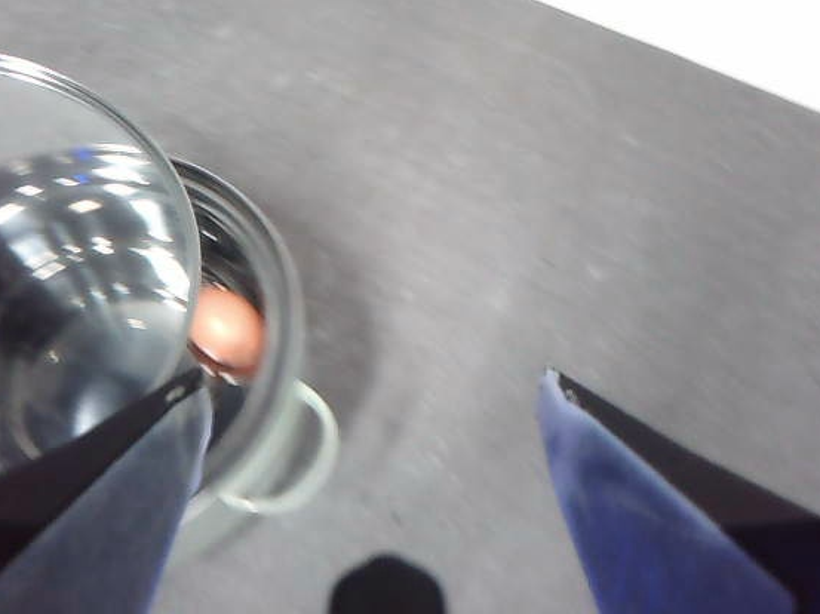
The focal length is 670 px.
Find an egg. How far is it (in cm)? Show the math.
Pixel: (227, 324)
Edge pixels: (219, 367), (237, 294)
Apparent span = √((237 − 219)² + (367 − 294)²) = 75 px
Physical span ≈ 4.7 cm
Distance from the camera = focal length × physical span / apparent span = 670 × 4.7 / 75 = 42.0 cm
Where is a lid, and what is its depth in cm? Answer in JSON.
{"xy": [46, 246], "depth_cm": 42.9}
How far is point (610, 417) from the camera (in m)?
0.11
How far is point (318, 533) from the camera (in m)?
0.44
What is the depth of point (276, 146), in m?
0.58
